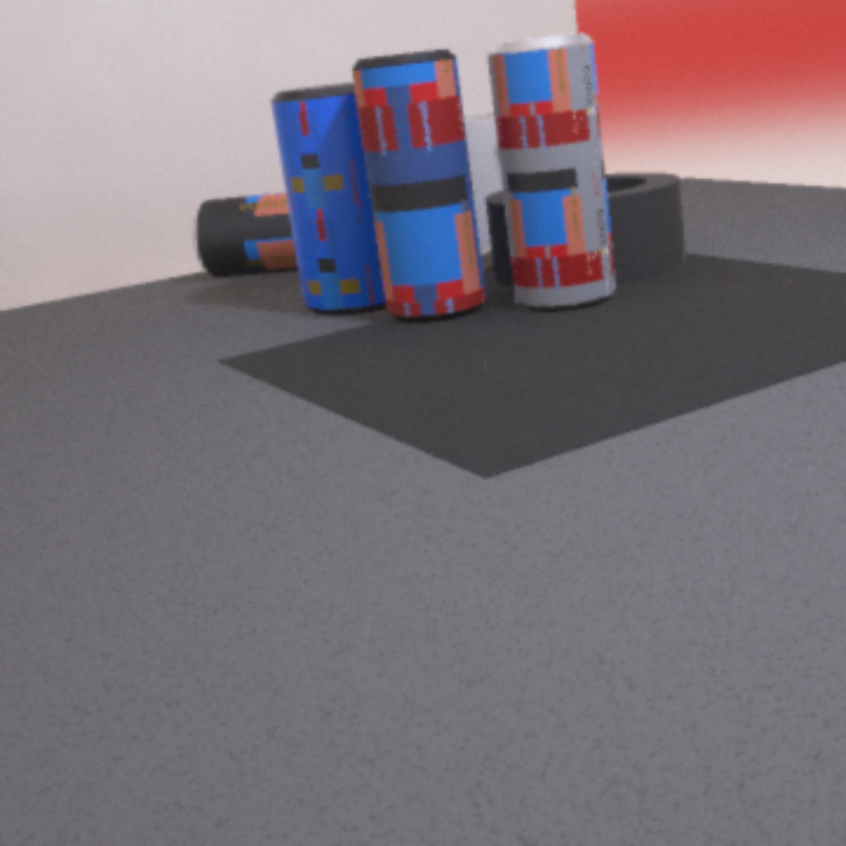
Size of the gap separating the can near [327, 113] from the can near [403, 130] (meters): 0.01 m
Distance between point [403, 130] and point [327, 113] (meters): 0.06 m
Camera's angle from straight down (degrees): 73 degrees
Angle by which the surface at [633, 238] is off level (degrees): 90 degrees
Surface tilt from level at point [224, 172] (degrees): 90 degrees
